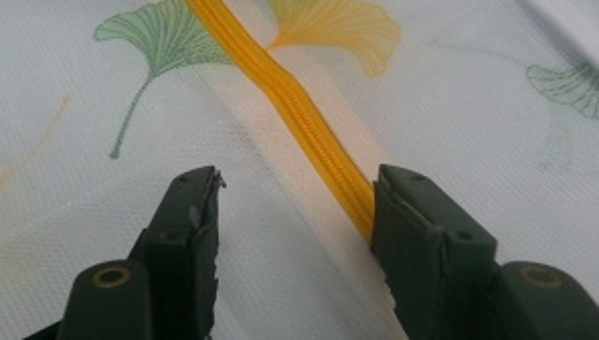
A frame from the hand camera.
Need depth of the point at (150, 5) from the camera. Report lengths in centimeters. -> 13.7
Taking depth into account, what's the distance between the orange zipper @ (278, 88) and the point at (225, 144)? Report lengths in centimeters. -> 2.3
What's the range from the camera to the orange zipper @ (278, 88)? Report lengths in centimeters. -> 12.5
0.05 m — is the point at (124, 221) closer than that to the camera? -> no
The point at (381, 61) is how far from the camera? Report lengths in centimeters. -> 13.0
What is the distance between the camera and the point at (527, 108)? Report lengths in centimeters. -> 12.6
